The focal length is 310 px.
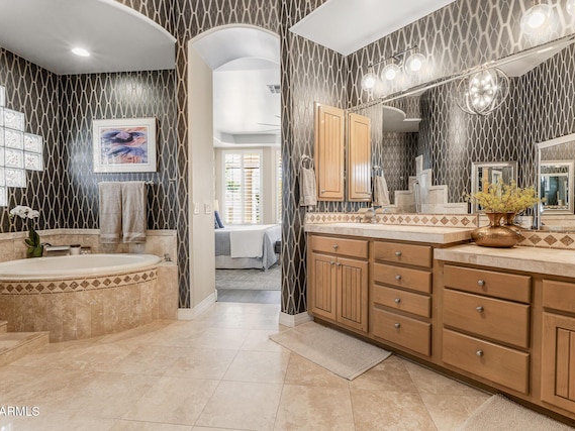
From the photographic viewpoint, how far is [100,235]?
357 centimetres

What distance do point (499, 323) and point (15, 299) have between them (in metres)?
3.52

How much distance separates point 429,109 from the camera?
2.58 meters

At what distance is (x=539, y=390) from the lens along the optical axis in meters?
1.50

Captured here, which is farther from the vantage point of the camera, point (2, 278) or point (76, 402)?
point (2, 278)

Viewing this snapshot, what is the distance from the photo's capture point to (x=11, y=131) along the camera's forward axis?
3.21m

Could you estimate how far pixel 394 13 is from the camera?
265 centimetres

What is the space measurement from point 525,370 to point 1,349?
3.29m

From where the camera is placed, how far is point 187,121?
3.03 meters

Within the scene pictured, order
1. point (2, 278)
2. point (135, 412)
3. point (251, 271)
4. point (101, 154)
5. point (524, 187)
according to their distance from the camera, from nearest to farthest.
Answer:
point (135, 412) < point (524, 187) < point (2, 278) < point (101, 154) < point (251, 271)

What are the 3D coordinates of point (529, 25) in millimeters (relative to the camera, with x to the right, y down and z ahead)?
(1597, -1256, 2004)

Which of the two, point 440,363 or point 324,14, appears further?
point 324,14

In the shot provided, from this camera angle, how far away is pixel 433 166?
2.56 metres

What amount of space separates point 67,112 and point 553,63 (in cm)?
473

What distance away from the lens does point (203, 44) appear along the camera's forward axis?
10.1ft

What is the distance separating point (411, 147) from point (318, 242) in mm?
1201

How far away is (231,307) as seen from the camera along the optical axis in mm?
3408

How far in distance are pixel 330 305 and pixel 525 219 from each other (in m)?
1.57

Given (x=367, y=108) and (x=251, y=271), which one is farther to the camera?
(x=251, y=271)

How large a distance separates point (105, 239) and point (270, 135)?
540 cm

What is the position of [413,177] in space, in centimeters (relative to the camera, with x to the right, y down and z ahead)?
(114, -35, 273)

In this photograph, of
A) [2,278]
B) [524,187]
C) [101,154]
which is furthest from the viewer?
[101,154]

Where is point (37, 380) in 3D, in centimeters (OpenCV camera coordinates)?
(-161, 106, 198)
